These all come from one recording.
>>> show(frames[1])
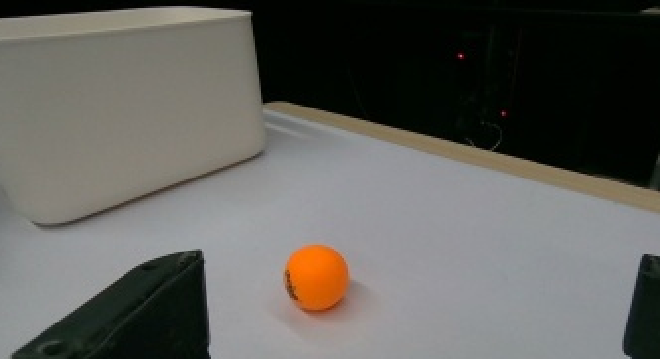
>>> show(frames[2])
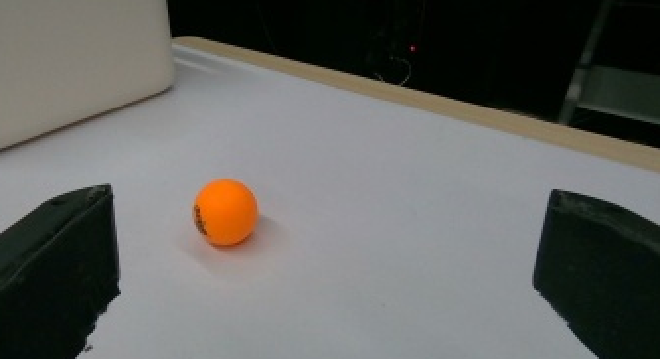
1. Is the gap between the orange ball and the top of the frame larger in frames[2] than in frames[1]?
no
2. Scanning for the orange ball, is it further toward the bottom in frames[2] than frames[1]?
no
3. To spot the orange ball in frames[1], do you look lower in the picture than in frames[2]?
yes
